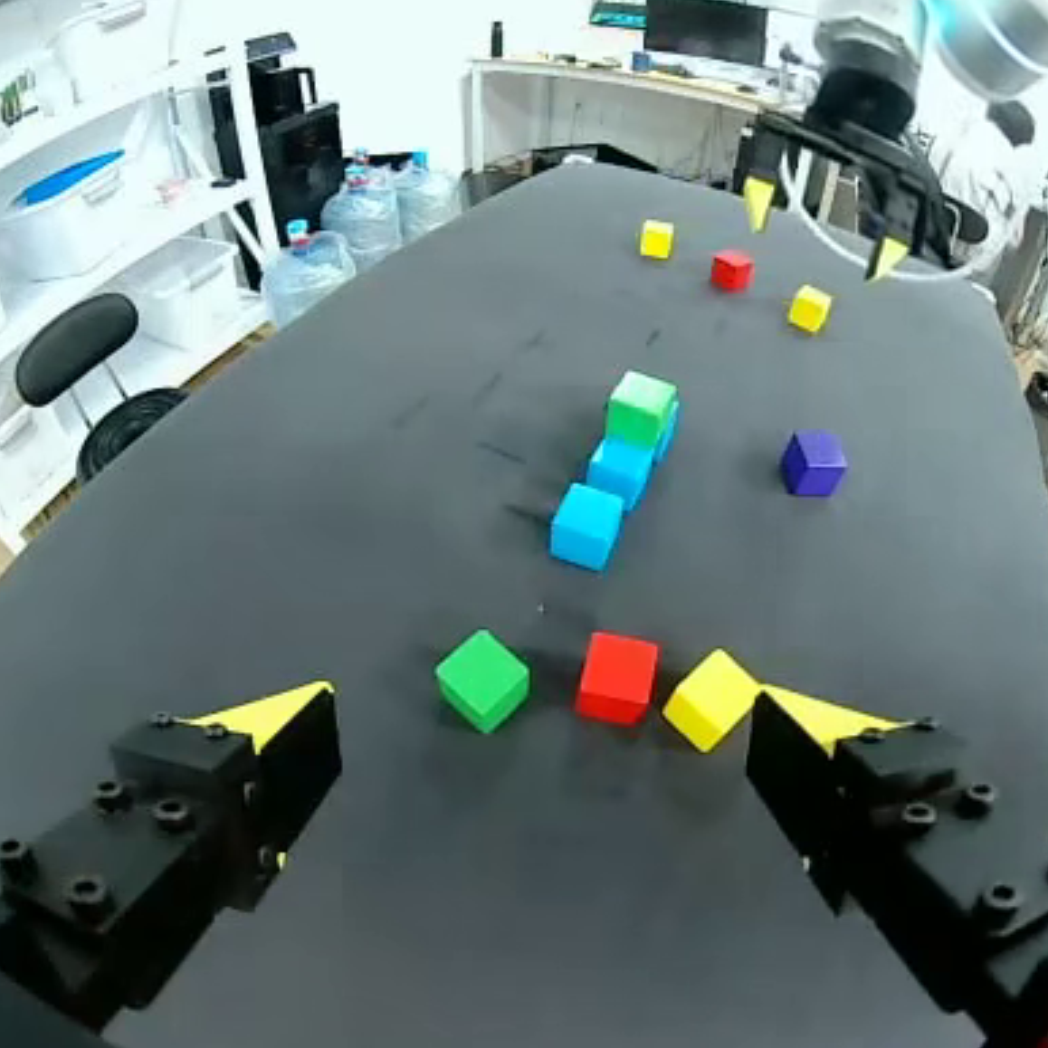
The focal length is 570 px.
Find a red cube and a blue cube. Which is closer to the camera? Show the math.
Red cube: at (620, 663), depth: about 23.9 cm
Blue cube: at (585, 525), depth: about 29.0 cm
Compare the depths: 23.9 < 29.0
Answer: red cube
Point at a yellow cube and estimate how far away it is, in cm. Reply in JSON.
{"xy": [712, 701], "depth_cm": 22.5}
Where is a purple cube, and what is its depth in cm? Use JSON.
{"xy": [815, 460], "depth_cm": 32.6}
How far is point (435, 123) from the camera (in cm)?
241.8
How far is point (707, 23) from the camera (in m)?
2.083
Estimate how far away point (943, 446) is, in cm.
38.7
